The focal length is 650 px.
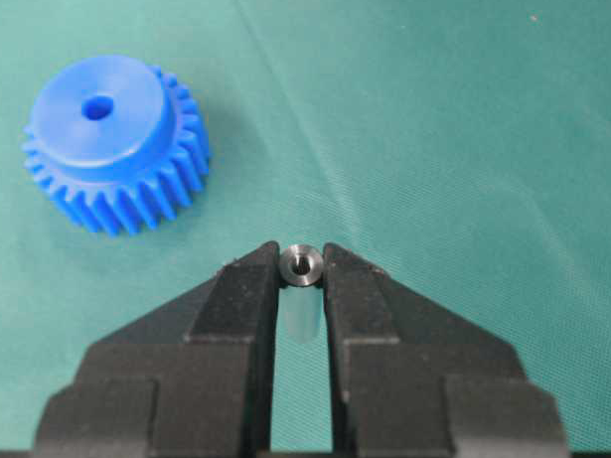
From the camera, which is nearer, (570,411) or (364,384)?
(364,384)

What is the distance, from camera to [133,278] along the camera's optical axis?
28.6cm

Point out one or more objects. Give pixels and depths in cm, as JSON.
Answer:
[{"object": "shaft", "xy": [302, 265], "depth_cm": 14.6}]

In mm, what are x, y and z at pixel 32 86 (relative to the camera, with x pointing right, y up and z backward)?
(-145, 76, -344)

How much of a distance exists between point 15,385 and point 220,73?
0.181 m

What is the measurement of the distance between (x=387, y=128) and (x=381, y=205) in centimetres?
4.3

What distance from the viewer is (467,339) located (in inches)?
3.82

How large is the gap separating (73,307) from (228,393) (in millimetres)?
217

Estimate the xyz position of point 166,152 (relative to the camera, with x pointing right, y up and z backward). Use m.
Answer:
(-0.060, 0.033, -0.281)

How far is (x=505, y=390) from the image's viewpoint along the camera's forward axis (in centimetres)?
8.2

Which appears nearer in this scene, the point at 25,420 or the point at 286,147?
the point at 25,420

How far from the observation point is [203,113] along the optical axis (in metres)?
0.327

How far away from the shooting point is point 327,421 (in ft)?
0.822

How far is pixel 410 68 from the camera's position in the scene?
331 millimetres

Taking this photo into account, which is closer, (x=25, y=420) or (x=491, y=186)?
(x=25, y=420)

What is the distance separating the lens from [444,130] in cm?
31.1

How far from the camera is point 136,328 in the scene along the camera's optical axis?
100mm

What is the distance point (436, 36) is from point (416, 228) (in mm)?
115
